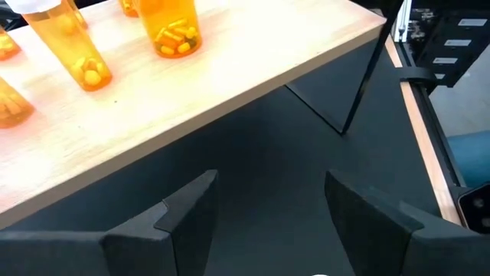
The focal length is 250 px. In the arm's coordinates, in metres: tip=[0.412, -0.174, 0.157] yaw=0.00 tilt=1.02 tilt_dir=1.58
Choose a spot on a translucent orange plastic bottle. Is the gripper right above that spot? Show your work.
Translucent orange plastic bottle: at (169, 15)
Going straight down, the gripper lands at: (259, 264)
Offset right in the picture ≈ -0.064 m
Offset up in the picture ≈ 0.118 m
Picture right, in the arm's axes = (cos(yaw), sin(yaw)) = (cos(0.00), sin(0.00)) = (1.000, 0.000)
Picture up, in the arm's axes = (-sin(yaw), cos(yaw)) = (0.000, 1.000)
Move = offset right × picture right + offset up × picture up = -0.064 × (1.000, 0.000) + 0.118 × (0.000, 1.000) = (-0.064, 0.118) m
Goal = tip + move = (0.412, -0.174) + (-0.064, 0.118) = (0.348, -0.056) m
Length of the move = √((-0.064)² + 0.118²) = 0.134 m
Lined up (within 0.02 m)? 0.134 ≥ 0.02, so no
